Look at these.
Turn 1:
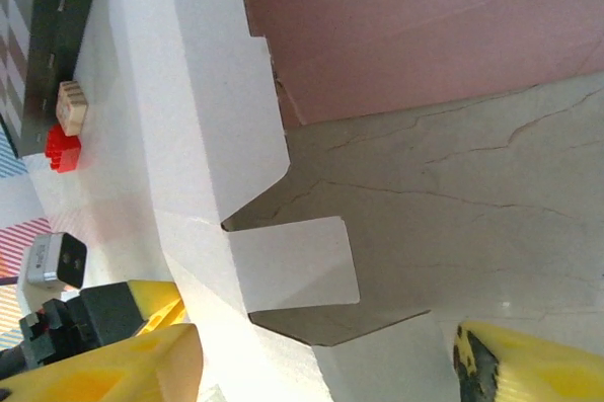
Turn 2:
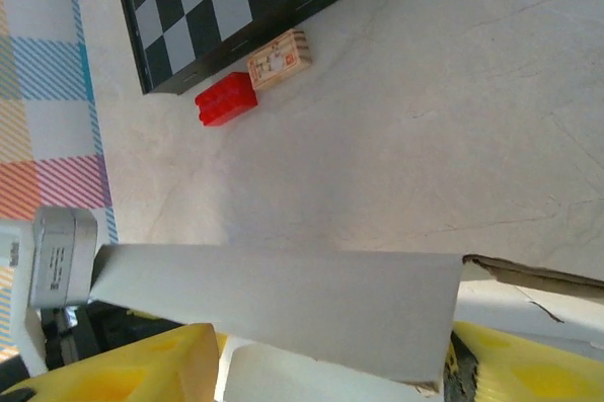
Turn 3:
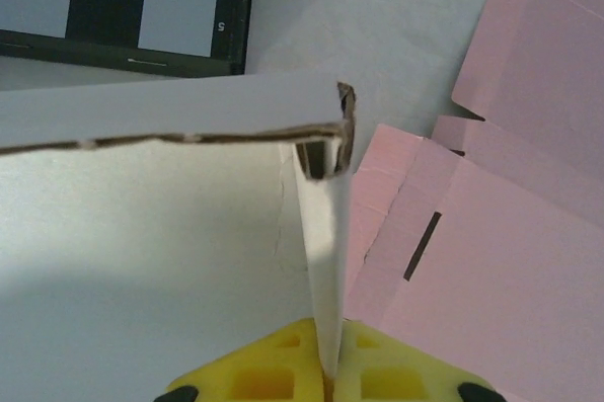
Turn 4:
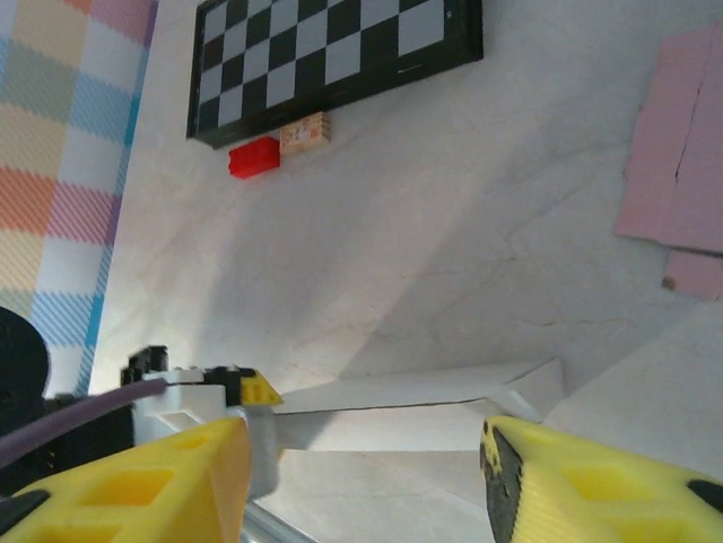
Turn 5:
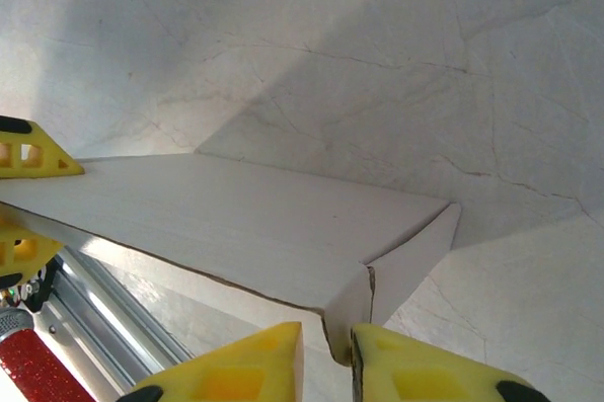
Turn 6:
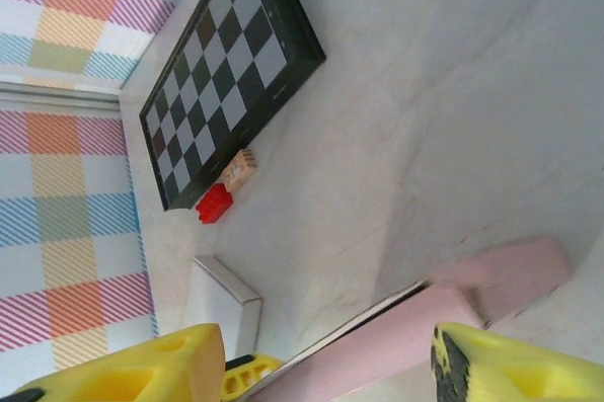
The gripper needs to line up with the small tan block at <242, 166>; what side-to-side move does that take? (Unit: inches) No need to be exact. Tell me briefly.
Should be 4 in to the left.
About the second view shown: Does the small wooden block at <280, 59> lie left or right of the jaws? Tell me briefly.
Going by the photo, left.
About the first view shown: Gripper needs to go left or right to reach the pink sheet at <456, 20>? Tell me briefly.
Right, that's it.
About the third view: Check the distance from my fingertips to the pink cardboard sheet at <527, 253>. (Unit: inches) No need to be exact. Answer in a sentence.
The fingertips are 10 in from the pink cardboard sheet at <527, 253>.
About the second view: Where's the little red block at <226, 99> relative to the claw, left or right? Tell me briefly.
Left, that's it.
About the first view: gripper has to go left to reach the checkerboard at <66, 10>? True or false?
True
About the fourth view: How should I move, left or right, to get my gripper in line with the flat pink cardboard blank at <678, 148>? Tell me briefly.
Looks like right.
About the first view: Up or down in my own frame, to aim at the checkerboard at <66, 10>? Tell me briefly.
Up from the camera's view.
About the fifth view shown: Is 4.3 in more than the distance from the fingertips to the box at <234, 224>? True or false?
True
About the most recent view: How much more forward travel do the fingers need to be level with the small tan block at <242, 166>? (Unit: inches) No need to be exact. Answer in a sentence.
I'd say 16 in.
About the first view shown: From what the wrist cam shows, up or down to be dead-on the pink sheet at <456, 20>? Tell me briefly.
Direction: up.
